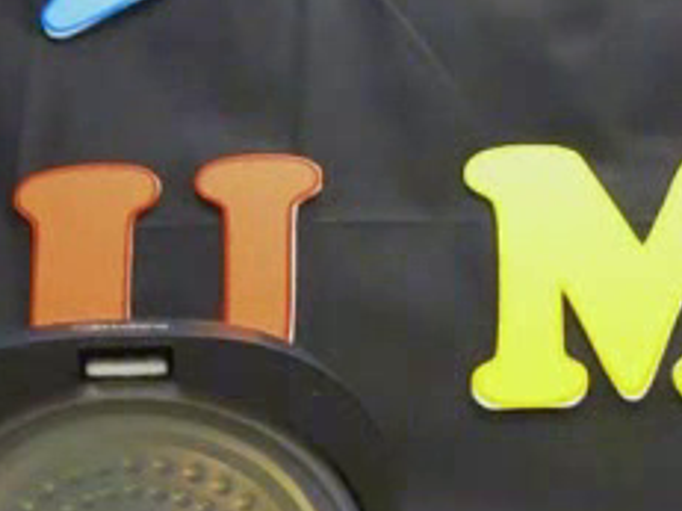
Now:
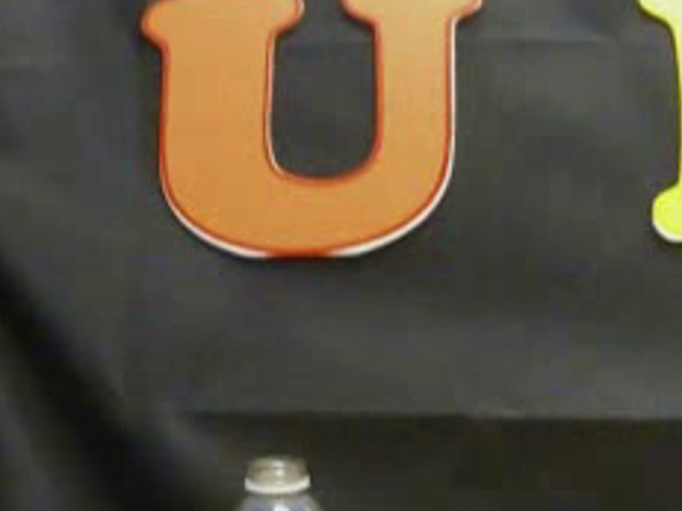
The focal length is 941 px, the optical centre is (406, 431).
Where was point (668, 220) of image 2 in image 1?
[486, 390]
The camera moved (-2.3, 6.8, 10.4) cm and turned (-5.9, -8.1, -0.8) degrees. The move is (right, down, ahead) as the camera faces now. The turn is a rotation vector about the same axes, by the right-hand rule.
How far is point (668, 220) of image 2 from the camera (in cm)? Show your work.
In image 1: (486, 390)
Lens distortion: too large to triangulate
Estimated depth ≈ 76.8 cm
